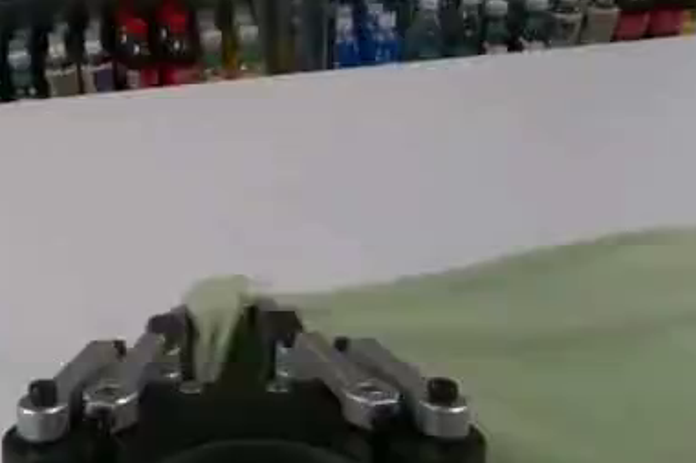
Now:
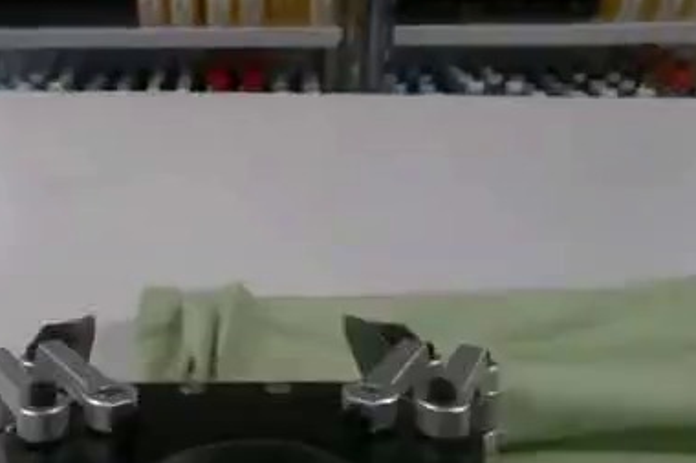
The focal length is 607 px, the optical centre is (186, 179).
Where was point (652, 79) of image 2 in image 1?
out of view
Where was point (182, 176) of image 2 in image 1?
[122, 308]
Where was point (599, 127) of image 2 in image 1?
out of view
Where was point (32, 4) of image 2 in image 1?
out of view
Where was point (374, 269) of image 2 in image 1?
out of view
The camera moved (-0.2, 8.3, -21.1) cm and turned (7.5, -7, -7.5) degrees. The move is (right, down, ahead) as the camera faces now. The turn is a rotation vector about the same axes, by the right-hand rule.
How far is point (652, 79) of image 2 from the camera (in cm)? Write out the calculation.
Same point in image 1: out of view, so can't triangulate
Depth: about 134.4 cm
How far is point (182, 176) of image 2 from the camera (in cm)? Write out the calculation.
Same point in image 1: (122, 308)
Lens distortion: small
Corrected for the turn = (122, 308) rotated by (-7.5, 7, 7.5) degrees = (173, 388)
Disparity in y = 388 - 176 = 212 px
Pixels from centre = 388 - 179 = 209 px
Depth = (focal length * move down - pixels from centre * move ahead) / disparity = (607 * 8.3 - 209 * (-21.1)) / 212 = (5038.1 - (-4409.9)) / 212 = 9448 / 212 = 44.6 cm
